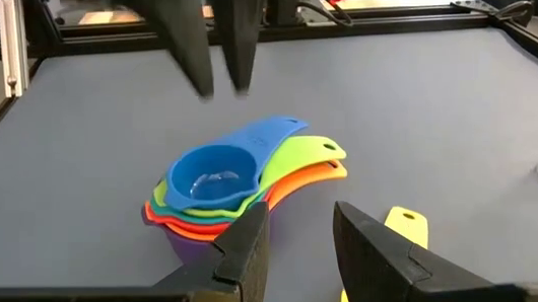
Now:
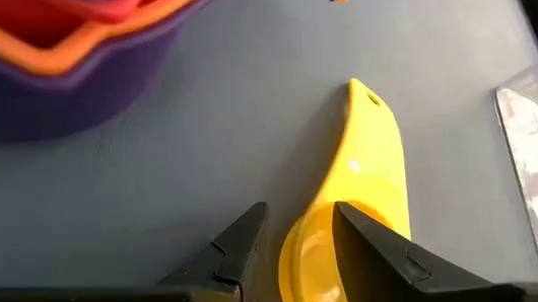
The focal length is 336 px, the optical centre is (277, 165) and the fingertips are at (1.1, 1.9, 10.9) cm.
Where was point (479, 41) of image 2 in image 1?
[517, 138]
